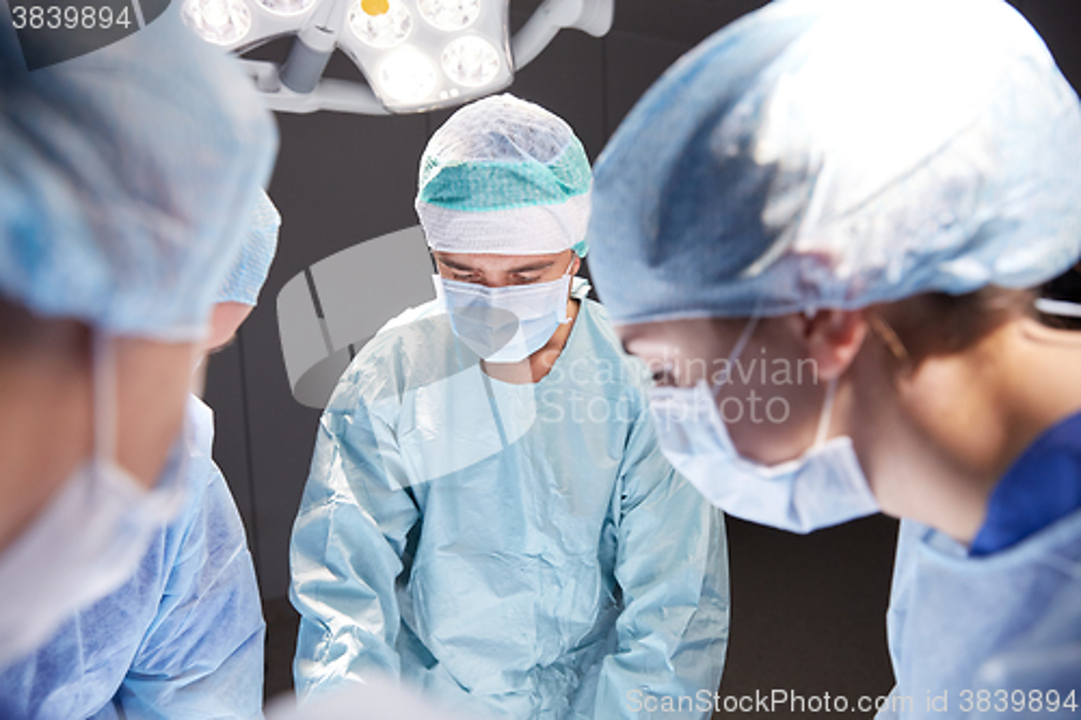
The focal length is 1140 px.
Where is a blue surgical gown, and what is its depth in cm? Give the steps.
Location: (504, 537)
Edge pixels: (318, 446), (725, 641)
Apparent size = √((725 − 318)² + (641 − 446)²) = 451 px
Real size ≈ 47.1 cm
Distance from the camera = focal length × real size / apparent size = 1140 × 47.1 / 451 = 119.1 cm
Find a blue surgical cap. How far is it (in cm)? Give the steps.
Location: (504, 182)
Edge pixels: (420, 176), (589, 189)
Apparent size = √((589 − 420)² + (189 − 176)²) = 169 px
Real size ≈ 16.8 cm
Distance from the camera = focal length × real size / apparent size = 1140 × 16.8 / 169 = 113.3 cm
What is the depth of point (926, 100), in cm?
73.3
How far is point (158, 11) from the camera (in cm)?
71.4
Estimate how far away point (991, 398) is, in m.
0.754
